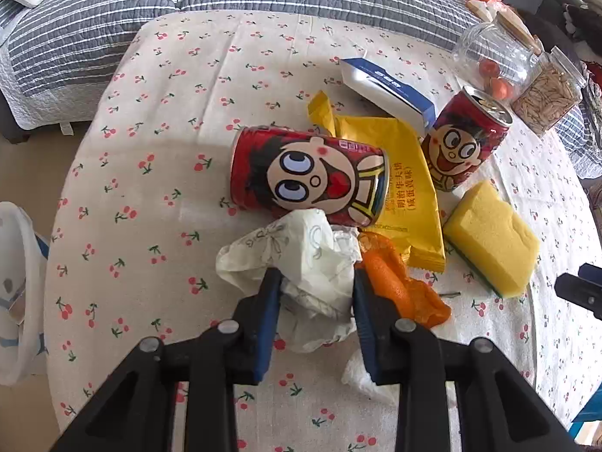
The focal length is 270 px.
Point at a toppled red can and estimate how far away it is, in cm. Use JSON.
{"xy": [310, 175], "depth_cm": 13.5}
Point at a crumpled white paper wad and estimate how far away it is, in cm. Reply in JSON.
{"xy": [301, 267], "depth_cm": 10.6}
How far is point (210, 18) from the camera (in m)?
0.260
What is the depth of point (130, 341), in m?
0.116
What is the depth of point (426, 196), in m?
0.181
